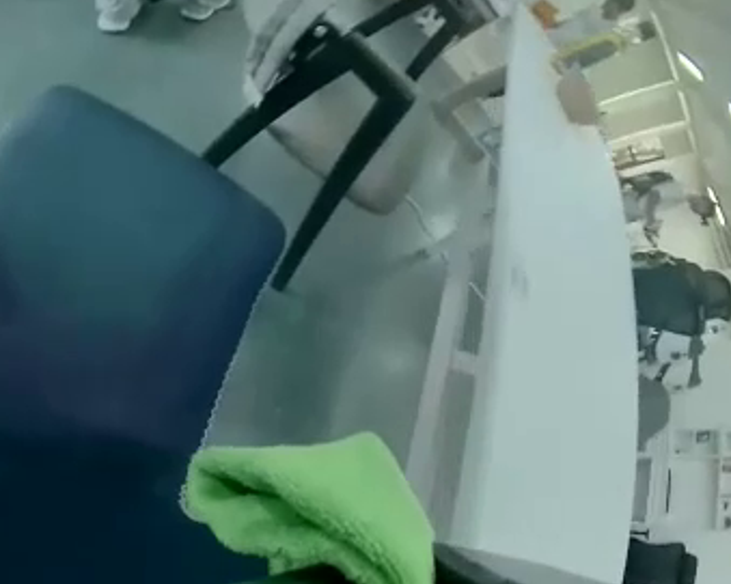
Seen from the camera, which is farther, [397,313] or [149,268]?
[397,313]

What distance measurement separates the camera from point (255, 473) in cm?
8.2

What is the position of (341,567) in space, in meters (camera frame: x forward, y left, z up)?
(0.068, 0.009, -0.073)

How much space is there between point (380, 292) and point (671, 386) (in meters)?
3.043

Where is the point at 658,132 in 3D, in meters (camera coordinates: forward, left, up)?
(4.134, -4.568, 3.027)

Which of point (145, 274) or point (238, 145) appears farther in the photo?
point (238, 145)

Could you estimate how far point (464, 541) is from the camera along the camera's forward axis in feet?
0.360

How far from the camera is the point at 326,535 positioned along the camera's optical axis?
73 millimetres

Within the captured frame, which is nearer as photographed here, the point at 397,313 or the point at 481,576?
the point at 481,576

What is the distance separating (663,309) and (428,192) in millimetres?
1286

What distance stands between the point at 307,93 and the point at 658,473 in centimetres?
344.2

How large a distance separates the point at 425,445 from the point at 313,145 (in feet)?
1.663

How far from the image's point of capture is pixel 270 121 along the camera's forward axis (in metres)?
0.465

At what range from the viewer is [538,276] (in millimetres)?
214

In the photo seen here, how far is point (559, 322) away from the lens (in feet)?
0.740

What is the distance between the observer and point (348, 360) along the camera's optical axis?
963 millimetres

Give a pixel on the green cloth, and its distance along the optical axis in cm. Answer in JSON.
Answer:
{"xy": [337, 552], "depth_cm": 7.0}

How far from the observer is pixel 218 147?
1.743 ft
